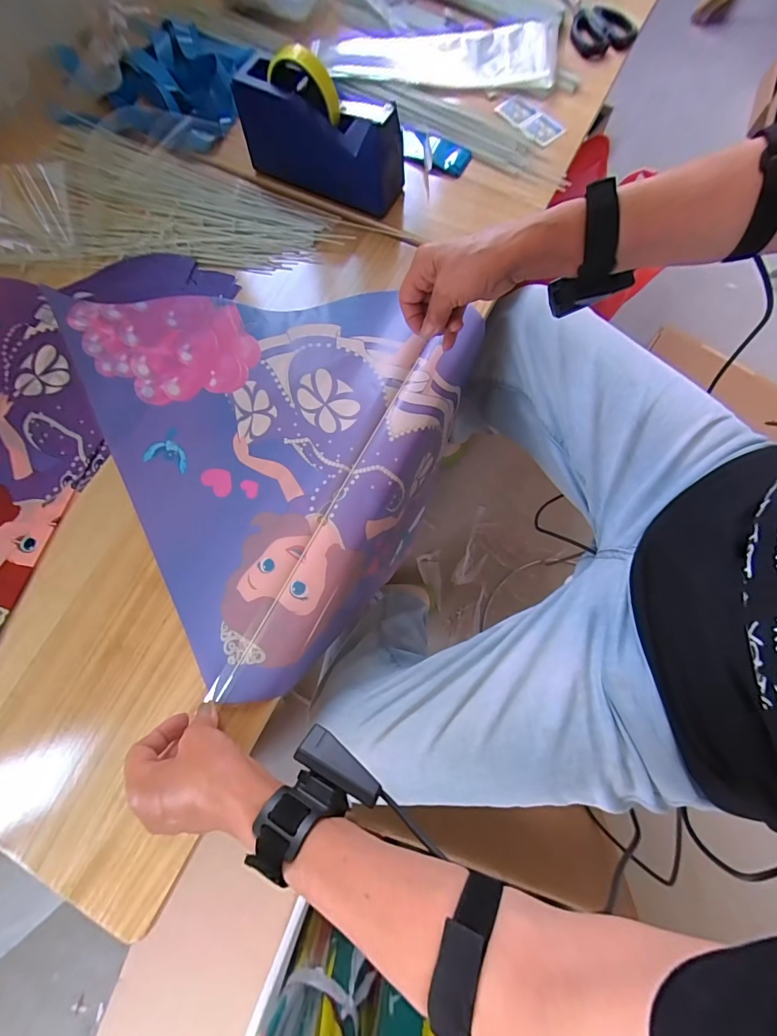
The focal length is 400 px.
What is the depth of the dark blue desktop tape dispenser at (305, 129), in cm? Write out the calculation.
Opposite edges: (233, 98), (404, 168)
Real size ~ 23.0 cm
Apparent size = sqrt((404 - 233)**2 + (168 - 98)**2) = 185 px
Distance from the camera = focal length * real size / apparent size = 400 * 23.0 / 185 = 49.7 cm
